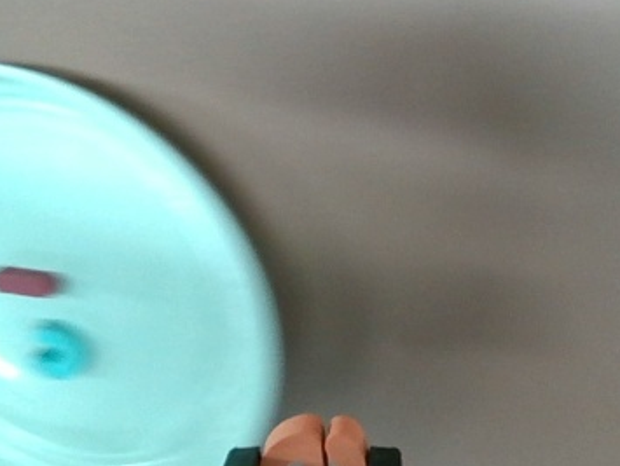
(1) Compute the depth of the point at (273, 41) in camera coordinates. Reply in plain English.
Solution: Estimated at 221mm.
(2) What distance separates the point at (168, 418) from the camera? Reply in plain English.
Solution: 281mm or so.
(3) Let me know the depth of the point at (301, 328). Reply in plain English.
Solution: It's about 262mm away.
(4) Does the camera see the point at (222, 205) from a shorter distance than the point at (32, 386)? (yes/no)
Solution: yes
(5) the point at (383, 98) further than 100mm from cam
(yes/no)
Solution: yes
(6) From this vantage point, how far off is the point at (523, 342)? Reply in plain English.
Solution: Depth: 244mm.
